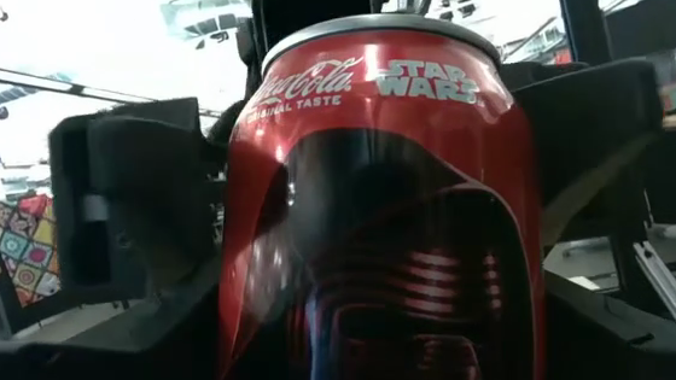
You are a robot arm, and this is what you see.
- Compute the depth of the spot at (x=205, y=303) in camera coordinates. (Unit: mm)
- Maybe 74 mm.
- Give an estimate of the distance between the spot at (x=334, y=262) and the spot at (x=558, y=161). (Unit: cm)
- Roughly 5.4 cm.
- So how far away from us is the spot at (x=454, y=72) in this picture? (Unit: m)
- Estimated at 0.072 m.
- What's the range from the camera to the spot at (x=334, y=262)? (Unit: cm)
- 6.2 cm.
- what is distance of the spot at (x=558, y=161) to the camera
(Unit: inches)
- 3.2 in, roughly.
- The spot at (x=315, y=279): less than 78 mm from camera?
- yes
